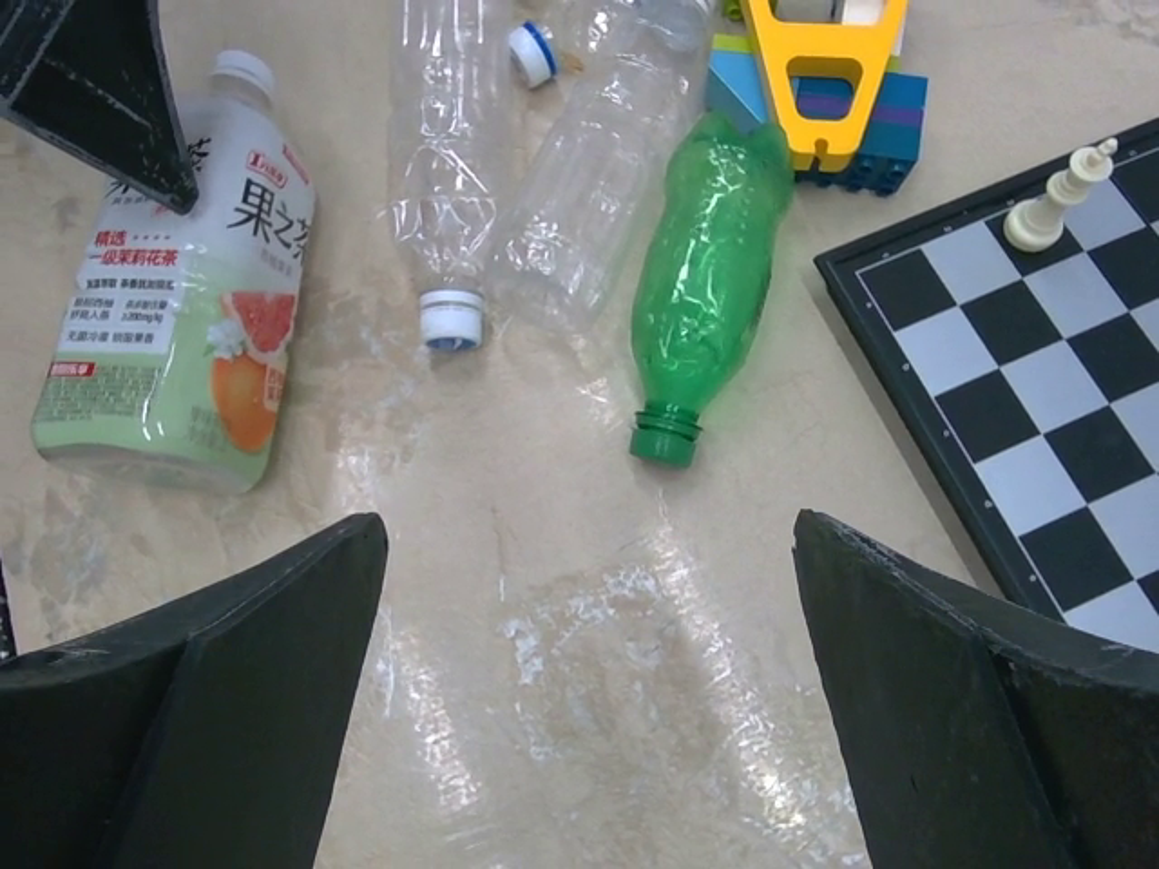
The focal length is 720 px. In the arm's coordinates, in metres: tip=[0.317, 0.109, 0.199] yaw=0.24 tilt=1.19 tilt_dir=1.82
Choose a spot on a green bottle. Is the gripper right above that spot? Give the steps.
Green bottle: at (707, 276)
Going straight down, the gripper lands at: (607, 610)
Offset right in the image ≈ 0.046 m
Offset up in the image ≈ 0.137 m
Image right, in the arm's axes = (cos(yaw), sin(yaw)) = (cos(0.24), sin(0.24)) = (0.971, 0.238)
Image up, in the arm's axes = (-sin(yaw), cos(yaw)) = (-0.238, 0.971)
Move = offset right * image right + offset up * image up = 0.046 * (0.971, 0.238) + 0.137 * (-0.238, 0.971) = (0.012, 0.144) m
Goal = tip + move = (0.317, 0.109) + (0.012, 0.144) = (0.329, 0.253) m
Distance to move = sqrt(0.012^2 + 0.144^2) = 0.144 m
Lined up (within 0.02 m)? 0.144 >= 0.02, so no
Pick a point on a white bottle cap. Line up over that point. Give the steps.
White bottle cap: at (533, 55)
Going straight down, the gripper lands at: (607, 610)
Offset right in the image ≈ -0.038 m
Offset up in the image ≈ 0.299 m
Image right, in the arm's axes = (cos(yaw), sin(yaw)) = (cos(0.24), sin(0.24)) = (0.971, 0.238)
Image up, in the arm's axes = (-sin(yaw), cos(yaw)) = (-0.238, 0.971)
Move = offset right * image right + offset up * image up = -0.038 * (0.971, 0.238) + 0.299 * (-0.238, 0.971) = (-0.108, 0.281) m
Goal = tip + move = (0.317, 0.109) + (-0.108, 0.281) = (0.209, 0.390) m
Distance to move = sqrt((-0.108)^2 + 0.281^2) = 0.301 m
Already lined up (within 0.02 m)? 0.301 >= 0.02, so no
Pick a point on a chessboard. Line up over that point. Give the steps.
Chessboard: at (1016, 361)
Going straight down, the gripper lands at: (607, 610)
Offset right in the image ≈ 0.193 m
Offset up in the image ≈ 0.109 m
Image right, in the arm's axes = (cos(yaw), sin(yaw)) = (cos(0.24), sin(0.24)) = (0.971, 0.238)
Image up, in the arm's axes = (-sin(yaw), cos(yaw)) = (-0.238, 0.971)
Move = offset right * image right + offset up * image up = 0.193 * (0.971, 0.238) + 0.109 * (-0.238, 0.971) = (0.161, 0.152) m
Goal = tip + move = (0.317, 0.109) + (0.161, 0.152) = (0.478, 0.261) m
Distance to move = sqrt(0.161^2 + 0.152^2) = 0.221 m
Already lined up (within 0.02 m)? 0.221 >= 0.02, so no
